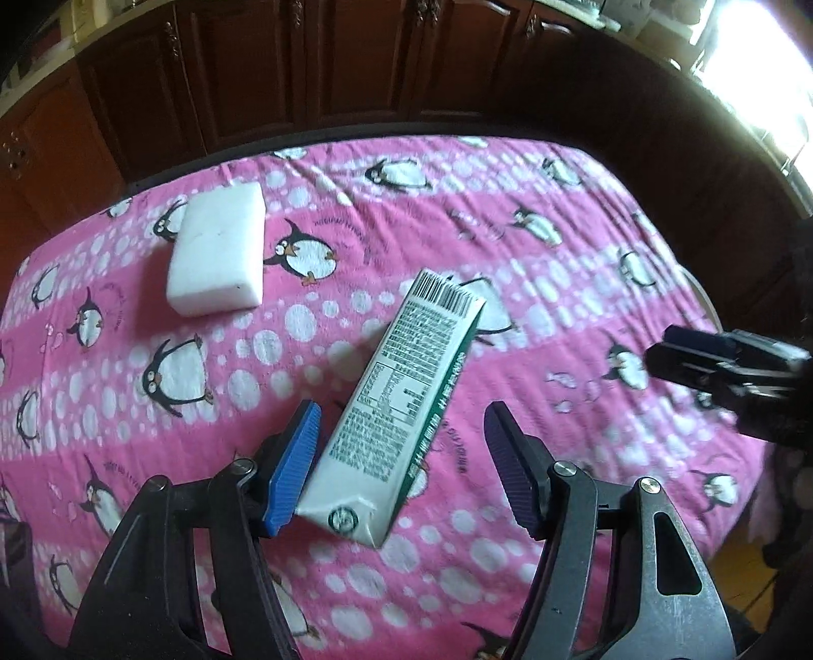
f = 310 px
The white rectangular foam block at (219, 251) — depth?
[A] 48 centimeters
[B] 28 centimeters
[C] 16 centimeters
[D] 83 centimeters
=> C
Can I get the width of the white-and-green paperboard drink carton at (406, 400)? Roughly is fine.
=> 4 centimeters
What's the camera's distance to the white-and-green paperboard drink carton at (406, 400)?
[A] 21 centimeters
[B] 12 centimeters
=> B
